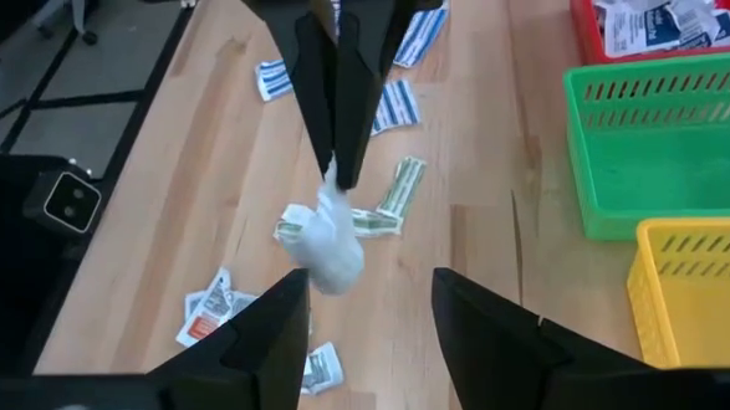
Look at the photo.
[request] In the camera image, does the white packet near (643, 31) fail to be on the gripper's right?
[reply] no
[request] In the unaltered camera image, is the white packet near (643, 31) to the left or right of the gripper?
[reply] right
